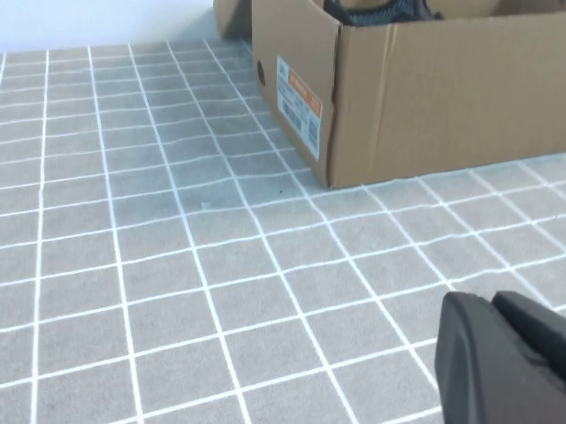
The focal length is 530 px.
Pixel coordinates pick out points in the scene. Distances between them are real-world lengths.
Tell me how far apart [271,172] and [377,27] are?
5.66 inches

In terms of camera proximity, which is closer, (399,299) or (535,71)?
(399,299)

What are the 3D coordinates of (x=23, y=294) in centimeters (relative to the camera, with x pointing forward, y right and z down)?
(32.5, -15.4, 4.2)

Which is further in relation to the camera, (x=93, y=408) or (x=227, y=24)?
(x=227, y=24)

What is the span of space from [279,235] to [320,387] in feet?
0.42

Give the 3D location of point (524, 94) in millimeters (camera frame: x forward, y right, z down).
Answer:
(421, 190, -101)

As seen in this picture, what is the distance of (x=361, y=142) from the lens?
40.1cm

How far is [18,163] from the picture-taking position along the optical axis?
0.45m

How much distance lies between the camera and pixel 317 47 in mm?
380

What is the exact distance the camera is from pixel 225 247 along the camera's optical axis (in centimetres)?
36.2

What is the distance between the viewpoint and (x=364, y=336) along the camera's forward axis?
0.30 m

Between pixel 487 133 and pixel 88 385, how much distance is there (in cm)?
34.6

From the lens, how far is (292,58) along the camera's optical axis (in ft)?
1.43

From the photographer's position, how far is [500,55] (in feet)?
1.28

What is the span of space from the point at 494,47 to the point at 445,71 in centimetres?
3.9

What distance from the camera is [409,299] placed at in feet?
1.07

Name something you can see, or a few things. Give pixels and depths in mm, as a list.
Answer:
- orange-and-white label (299,101): 438 mm

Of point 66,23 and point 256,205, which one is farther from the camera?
point 66,23
